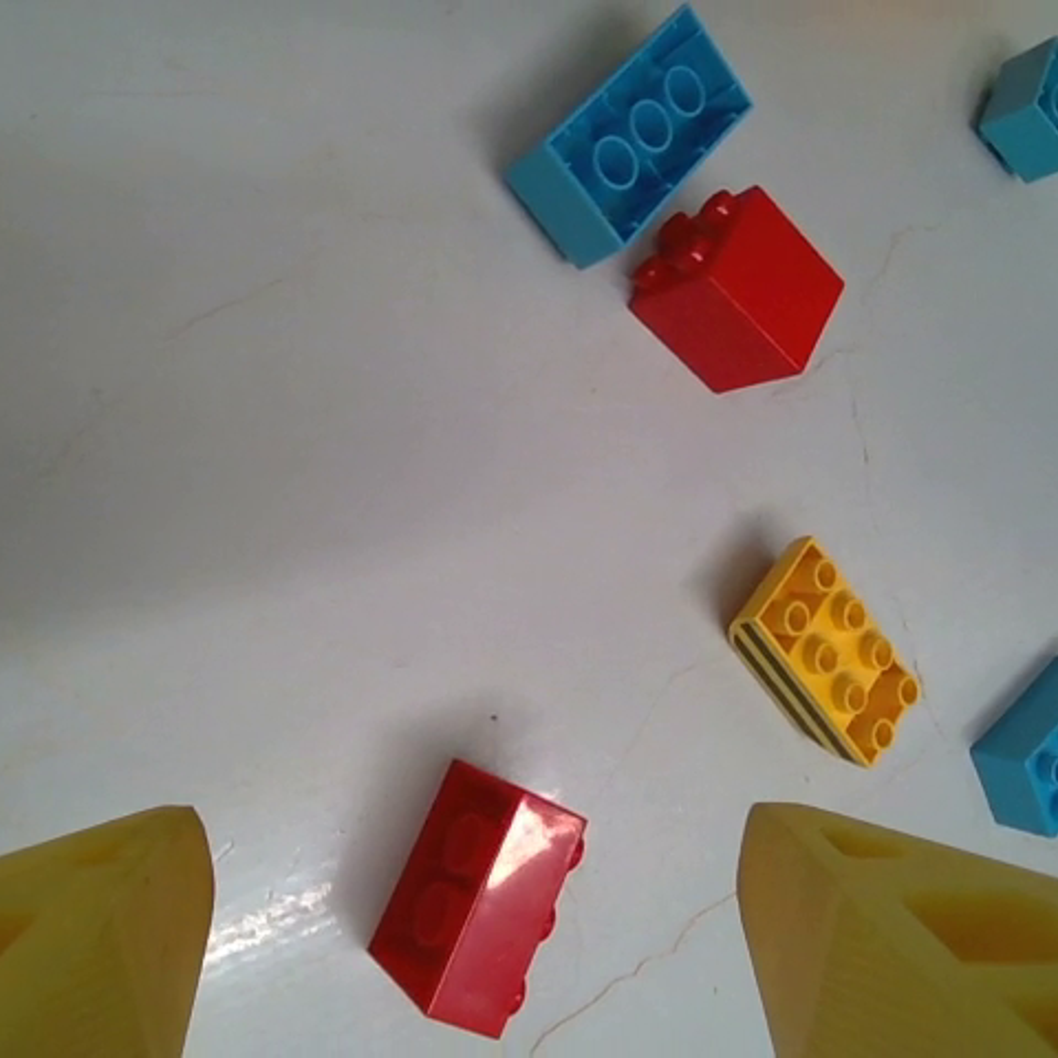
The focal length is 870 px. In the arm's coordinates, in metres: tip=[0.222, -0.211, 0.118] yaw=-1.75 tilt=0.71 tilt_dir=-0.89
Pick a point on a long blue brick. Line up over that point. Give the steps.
Long blue brick: pixel (629, 133)
Going straight down, the gripper lands at: (238, 724)
Gap right in the image ≈ 0.088 m
Gap up in the image ≈ 0.138 m
Image right, in the arm's axes = (cos(yaw), sin(yaw)) = (cos(-1.75), sin(-1.75)) = (-0.178, -0.984)
Image up, in the arm's axes = (-sin(yaw), cos(yaw)) = (0.984, -0.178)
Move = gap right · image right + gap up · image up = 0.088 · (-0.178, -0.984) + 0.138 · (0.984, -0.178) = (0.120, -0.111) m
Target = tip + move = (0.222, -0.211) + (0.120, -0.111) = (0.342, -0.322) m
Length of the move = √(0.120² + (-0.111)²) = 0.163 m
Lined up before the move (within 0.02 m)? 0.163 ≥ 0.02, so no
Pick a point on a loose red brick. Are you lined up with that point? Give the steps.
Loose red brick: pixel (477, 893)
Going straight down, the gripper lands at: (238, 724)
Gap right in the image ≈ 0.041 m
Gap up in the image ≈ -0.034 m
Image right, in the arm's axes = (cos(yaw), sin(yaw)) = (cos(-1.75), sin(-1.75)) = (-0.178, -0.984)
Image up, in the arm's axes = (-sin(yaw), cos(yaw)) = (0.984, -0.178)
Move = gap right · image right + gap up · image up = 0.041 · (-0.178, -0.984) + (-0.034) · (0.984, -0.178) = (-0.041, -0.034) m
Target = tip + move = (0.222, -0.211) + (-0.041, -0.034) = (0.181, -0.245) m
Length of the move = √((-0.041)² + (-0.034)²) = 0.053 m
Lined up (within 0.02 m)? 0.053 ≥ 0.02, so no
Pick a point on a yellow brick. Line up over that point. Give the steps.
Yellow brick: pixel (825, 651)
Going straight down, the gripper lands at: (238, 724)
Gap right in the image ≈ 0.154 m
Gap up in the image ≈ 0.010 m
Image right, in the arm's axes = (cos(yaw), sin(yaw)) = (cos(-1.75), sin(-1.75)) = (-0.178, -0.984)
Image up, in the arm's axes = (-sin(yaw), cos(yaw)) = (0.984, -0.178)
Move = gap right · image right + gap up · image up = 0.154 · (-0.178, -0.984) + 0.010 · (0.984, -0.178) = (-0.018, -0.153) m
Target = tip + move = (0.222, -0.211) + (-0.018, -0.153) = (0.204, -0.364) m
Length of the move = √((-0.018)² + (-0.153)²) = 0.154 m
Lined up before the move (within 0.02 m)? 0.154 ≥ 0.02, so no
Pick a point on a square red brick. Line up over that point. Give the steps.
Square red brick: pixel (737, 287)
Going straight down, the gripper lands at: (238, 724)
Gap right in the image ≈ 0.112 m
Gap up in the image ≈ 0.101 m
Image right, in the arm's axes = (cos(yaw), sin(yaw)) = (cos(-1.75), sin(-1.75)) = (-0.178, -0.984)
Image up, in the arm's axes = (-sin(yaw), cos(yaw)) = (0.984, -0.178)
Move = gap right · image right + gap up · image up = 0.112 · (-0.178, -0.984) + 0.101 · (0.984, -0.178) = (0.079, -0.128) m
Target = tip + move = (0.222, -0.211) + (0.079, -0.128) = (0.301, -0.339) m
Length of the move = √(0.079² + (-0.128)²) = 0.150 m
Lined up before the move (within 0.02 m)? 0.150 ≥ 0.02, so no
